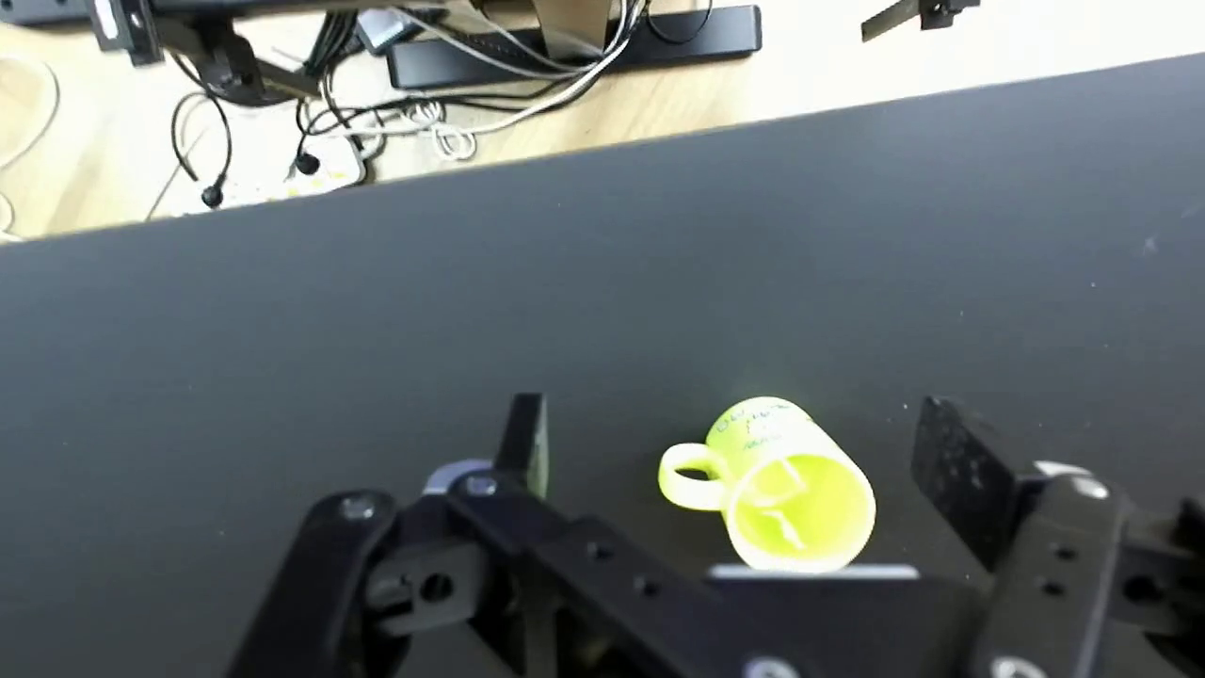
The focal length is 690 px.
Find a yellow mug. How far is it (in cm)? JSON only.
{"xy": [788, 491], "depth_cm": 45.0}
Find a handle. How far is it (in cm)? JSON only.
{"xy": [692, 492], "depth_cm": 42.0}
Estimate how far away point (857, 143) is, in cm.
44.9
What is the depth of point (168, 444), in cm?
48.3
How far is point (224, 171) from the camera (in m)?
1.169
